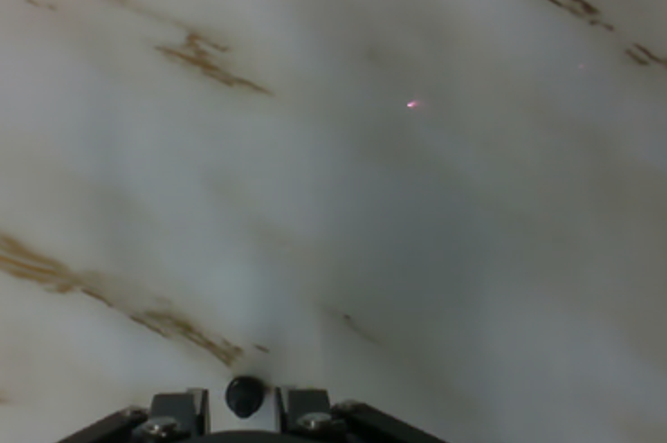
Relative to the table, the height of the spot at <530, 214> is 0 centimeters.
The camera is 29 centimeters above the table.
